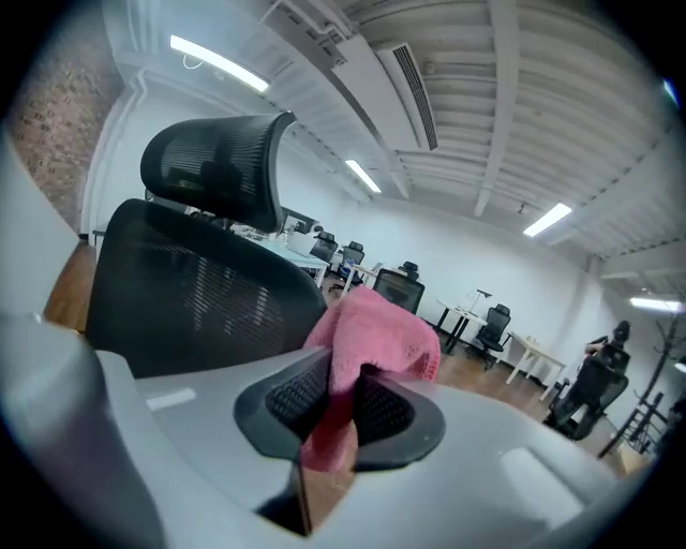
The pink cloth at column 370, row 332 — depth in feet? ~0.3 feet
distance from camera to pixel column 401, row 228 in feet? ~11.4 feet
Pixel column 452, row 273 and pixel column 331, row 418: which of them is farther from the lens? pixel column 452, row 273
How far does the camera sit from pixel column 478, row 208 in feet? ~7.7 feet
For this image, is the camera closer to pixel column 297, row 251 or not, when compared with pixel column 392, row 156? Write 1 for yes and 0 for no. 1
